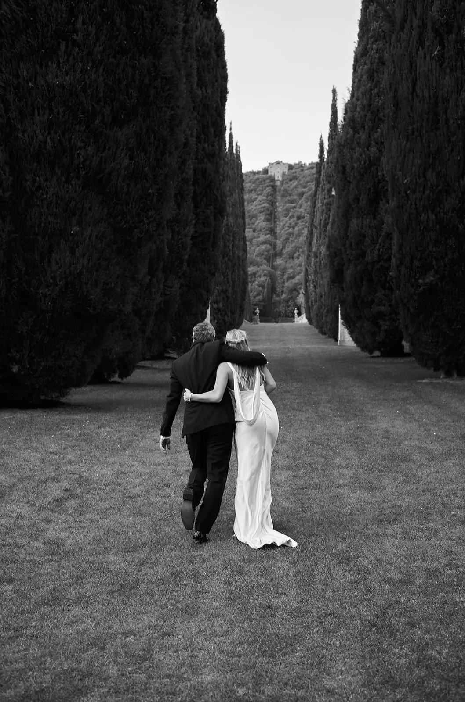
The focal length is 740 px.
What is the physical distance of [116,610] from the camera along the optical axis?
4.24 metres

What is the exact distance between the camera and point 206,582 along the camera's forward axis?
15.5ft

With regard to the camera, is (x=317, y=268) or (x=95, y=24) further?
(x=317, y=268)

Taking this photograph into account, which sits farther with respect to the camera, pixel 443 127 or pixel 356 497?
pixel 443 127

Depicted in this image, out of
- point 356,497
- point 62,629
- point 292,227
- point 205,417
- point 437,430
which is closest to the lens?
point 62,629

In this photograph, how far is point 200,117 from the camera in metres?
19.6

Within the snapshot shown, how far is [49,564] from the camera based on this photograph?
5.08 metres

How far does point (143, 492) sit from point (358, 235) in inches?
605

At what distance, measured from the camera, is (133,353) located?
1598 centimetres

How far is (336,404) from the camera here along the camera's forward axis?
12836 millimetres

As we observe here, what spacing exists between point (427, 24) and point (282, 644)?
47.5 ft

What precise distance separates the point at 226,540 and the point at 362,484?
87.2 inches

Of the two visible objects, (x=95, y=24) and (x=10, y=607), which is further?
(x=95, y=24)

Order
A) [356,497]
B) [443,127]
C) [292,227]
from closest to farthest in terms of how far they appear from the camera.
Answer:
[356,497]
[443,127]
[292,227]

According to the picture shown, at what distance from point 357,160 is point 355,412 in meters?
11.2

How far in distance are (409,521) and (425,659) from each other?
2.54 m

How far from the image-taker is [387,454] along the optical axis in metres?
8.72

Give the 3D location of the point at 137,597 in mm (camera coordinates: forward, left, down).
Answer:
(4441, 567, 1474)

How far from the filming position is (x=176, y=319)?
65.8ft

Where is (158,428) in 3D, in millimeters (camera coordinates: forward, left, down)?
(10461, 1046, 1096)

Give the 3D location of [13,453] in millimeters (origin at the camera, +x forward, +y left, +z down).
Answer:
(8648, 2544, 1197)

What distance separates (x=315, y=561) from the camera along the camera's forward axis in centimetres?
508

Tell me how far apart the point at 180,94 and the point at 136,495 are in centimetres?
754
